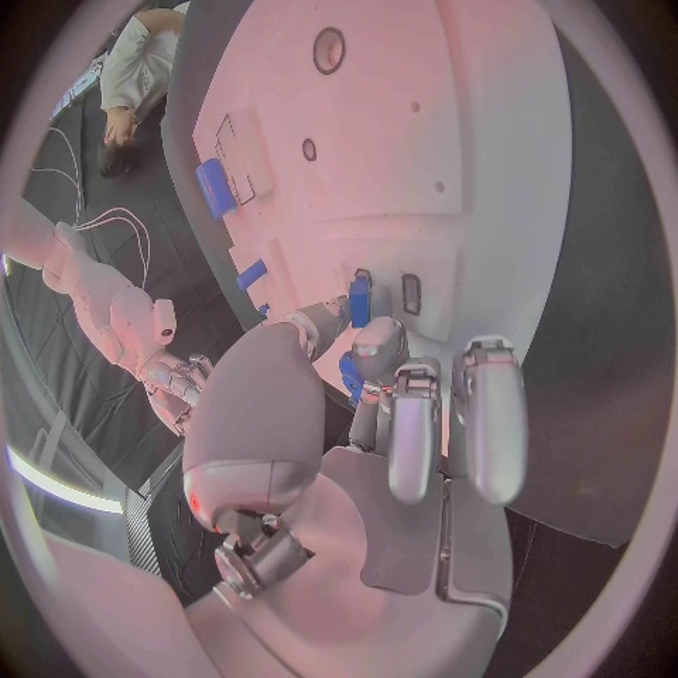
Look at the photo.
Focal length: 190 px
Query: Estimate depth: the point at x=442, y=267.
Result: 0.09 meters
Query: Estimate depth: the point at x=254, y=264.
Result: 0.22 meters
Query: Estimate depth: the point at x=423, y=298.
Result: 0.11 meters
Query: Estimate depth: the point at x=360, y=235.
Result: 0.12 meters
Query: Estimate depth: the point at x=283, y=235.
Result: 0.18 meters
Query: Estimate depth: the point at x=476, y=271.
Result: 0.09 meters
